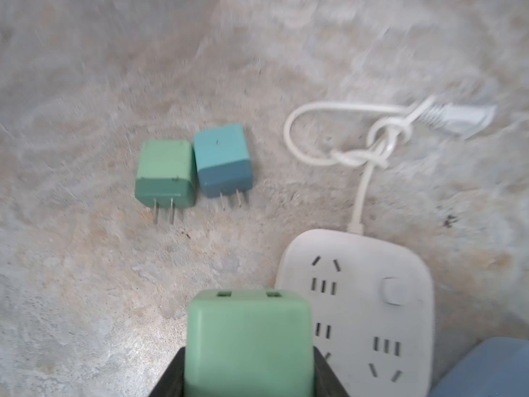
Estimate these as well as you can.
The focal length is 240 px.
I'm about to grab the blue socket block at (222, 156). How wide is it (mm)? Return JSON.
Answer: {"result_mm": 41}
Which one's nearer, the white square socket block at (362, 280) or the light green block at (249, 348)? Return JSON.
Answer: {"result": "light green block"}
